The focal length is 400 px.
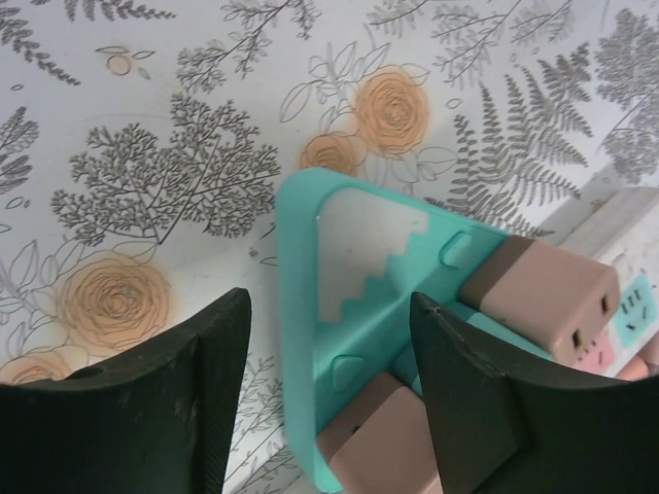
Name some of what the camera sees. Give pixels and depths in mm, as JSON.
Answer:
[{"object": "teal triangular socket block", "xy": [355, 279], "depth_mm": 144}]

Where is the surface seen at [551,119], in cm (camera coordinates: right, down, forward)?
(13.0, -7.4, 23.1)

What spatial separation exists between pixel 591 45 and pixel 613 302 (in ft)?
0.556

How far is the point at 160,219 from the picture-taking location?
160 mm

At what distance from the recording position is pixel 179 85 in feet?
0.511

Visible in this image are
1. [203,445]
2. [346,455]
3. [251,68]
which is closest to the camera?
[203,445]

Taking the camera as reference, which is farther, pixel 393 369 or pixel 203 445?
pixel 393 369

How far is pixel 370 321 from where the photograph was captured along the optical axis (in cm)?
15.1

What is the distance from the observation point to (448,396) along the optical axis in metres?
0.098

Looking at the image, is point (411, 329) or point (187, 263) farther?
point (187, 263)

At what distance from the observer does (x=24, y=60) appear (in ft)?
0.449

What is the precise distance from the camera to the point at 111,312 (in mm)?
158

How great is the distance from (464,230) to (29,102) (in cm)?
16.8

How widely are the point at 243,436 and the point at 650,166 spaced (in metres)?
0.306

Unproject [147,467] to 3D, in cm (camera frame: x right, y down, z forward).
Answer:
(-3.1, 3.9, 7.0)

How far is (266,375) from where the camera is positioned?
0.186 meters

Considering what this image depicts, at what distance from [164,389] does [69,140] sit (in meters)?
0.115

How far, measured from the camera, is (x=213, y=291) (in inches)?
6.76
